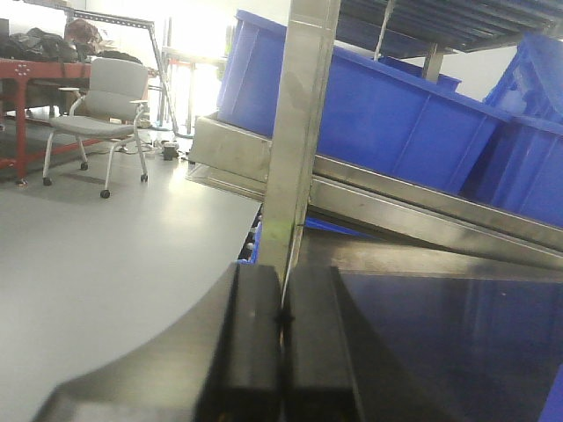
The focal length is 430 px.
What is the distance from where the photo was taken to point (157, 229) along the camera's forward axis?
2.158 metres

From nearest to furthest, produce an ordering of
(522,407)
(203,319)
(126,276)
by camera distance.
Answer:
(203,319)
(522,407)
(126,276)

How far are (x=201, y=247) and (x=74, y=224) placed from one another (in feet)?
1.999

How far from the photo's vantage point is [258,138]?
0.650 meters

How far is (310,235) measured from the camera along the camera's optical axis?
0.609 m

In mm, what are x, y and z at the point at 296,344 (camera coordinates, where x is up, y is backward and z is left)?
(-29, -83, -5)

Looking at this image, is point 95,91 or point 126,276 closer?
point 126,276

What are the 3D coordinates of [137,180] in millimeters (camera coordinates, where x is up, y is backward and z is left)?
(66, -2792, 848)

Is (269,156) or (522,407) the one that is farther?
(269,156)

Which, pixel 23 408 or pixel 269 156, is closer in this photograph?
pixel 269 156

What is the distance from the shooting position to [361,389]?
0.231ft

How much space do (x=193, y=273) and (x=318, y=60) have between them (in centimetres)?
138.4

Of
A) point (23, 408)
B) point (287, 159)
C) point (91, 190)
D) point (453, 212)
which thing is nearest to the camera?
point (287, 159)

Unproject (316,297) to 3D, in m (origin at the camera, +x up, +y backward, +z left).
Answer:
(-0.024, -0.097, -0.010)

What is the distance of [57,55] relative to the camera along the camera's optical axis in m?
2.597

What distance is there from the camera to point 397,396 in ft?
0.227

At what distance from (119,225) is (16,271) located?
0.546m

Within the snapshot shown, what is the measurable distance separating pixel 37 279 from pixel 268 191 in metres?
1.335

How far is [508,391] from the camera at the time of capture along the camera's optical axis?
1.124ft

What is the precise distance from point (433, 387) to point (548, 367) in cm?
12.0

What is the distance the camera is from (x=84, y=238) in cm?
195.0

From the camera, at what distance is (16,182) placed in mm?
2486

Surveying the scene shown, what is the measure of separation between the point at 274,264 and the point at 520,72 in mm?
580
